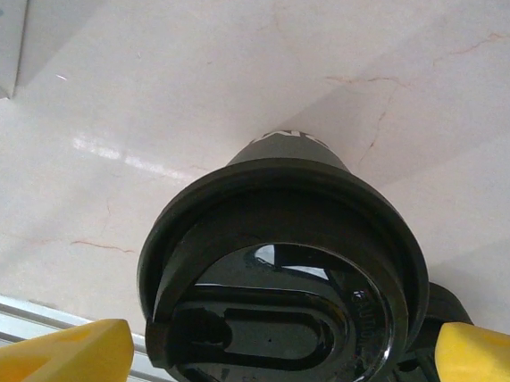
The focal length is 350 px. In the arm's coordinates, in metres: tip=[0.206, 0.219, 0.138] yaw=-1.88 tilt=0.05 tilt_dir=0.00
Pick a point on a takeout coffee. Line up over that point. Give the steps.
Takeout coffee: at (276, 292)
Where the gripper would land: (284, 336)
Gap right in the picture: about -0.002 m
Gap up in the picture: about 0.014 m
Picture right, in the arm's axes = (cos(yaw), sin(yaw)) = (cos(-1.88), sin(-1.88)) = (-0.304, -0.953)
Picture up, in the arm's axes = (-sin(yaw), cos(yaw)) = (0.953, -0.304)
Move = gap right * picture right + gap up * picture up = -0.002 * (-0.304, -0.953) + 0.014 * (0.953, -0.304) = (0.014, -0.002) m
Goal = tip + move = (0.206, 0.219) + (0.014, -0.002) = (0.220, 0.217) m
Distance to move = sqrt(0.014^2 + (-0.002)^2) = 0.014 m
Already lined up (within 0.02 m)? 0.014 < 0.02, so yes
